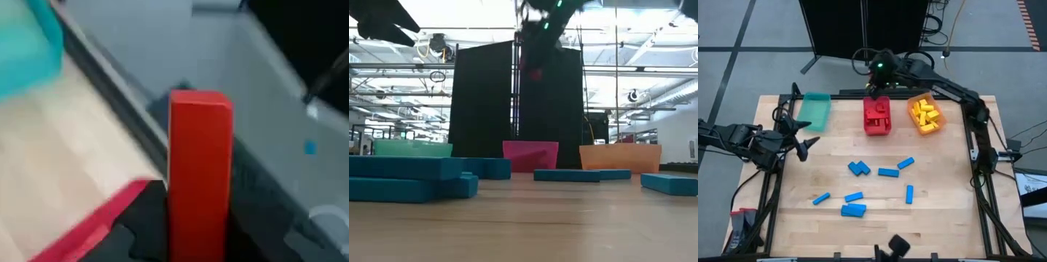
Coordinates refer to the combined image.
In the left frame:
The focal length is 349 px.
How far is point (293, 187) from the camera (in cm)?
133.0
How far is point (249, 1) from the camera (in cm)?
161.6
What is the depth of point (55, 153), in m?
0.378
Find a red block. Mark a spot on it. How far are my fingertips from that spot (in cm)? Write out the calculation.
Where the fingertips would meet: at (198, 193), depth: about 10.9 cm
Red block: at (199, 192), depth: about 8.1 cm
Forward = object depth - fingertip depth = 8.1 - 10.9 = -2.8 cm
Right of the fingertips: about -0.2 cm
Down from the fingertips: about -0.5 cm
Total distance = sqrt(forward^2 + right^2 + down^2) = sqrt((-2.8)^2 + (-0.2)^2 + (-0.5)^2) = 2.9 cm
